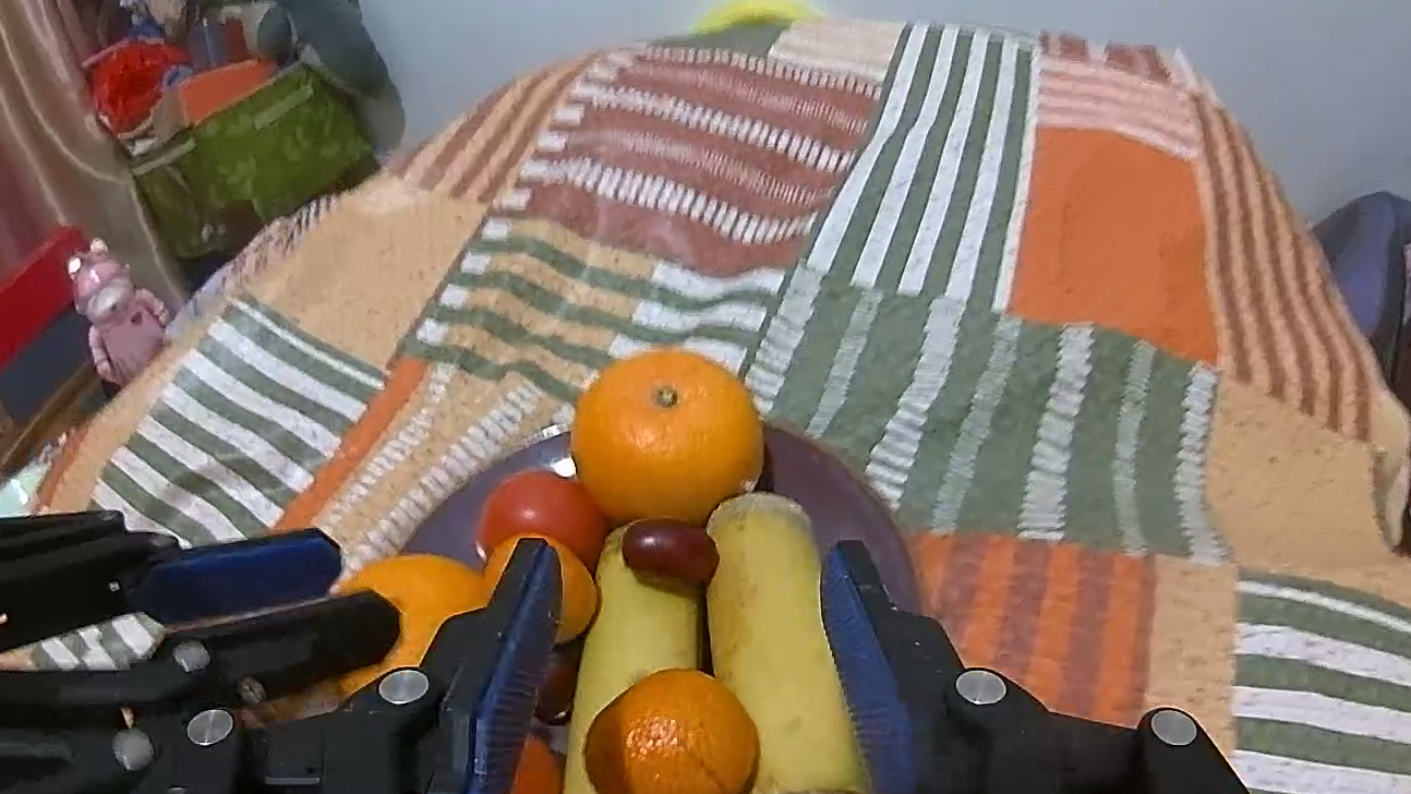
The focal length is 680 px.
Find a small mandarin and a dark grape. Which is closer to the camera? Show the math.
Small mandarin: at (672, 747), depth: about 12.2 cm
Dark grape: at (672, 551), depth: about 18.5 cm
Compare the depths: 12.2 < 18.5
Answer: small mandarin
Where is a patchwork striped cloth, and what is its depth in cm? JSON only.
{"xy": [1033, 371], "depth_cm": 26.1}
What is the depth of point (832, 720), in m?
0.140
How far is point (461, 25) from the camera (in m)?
1.204
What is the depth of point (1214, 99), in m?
0.362
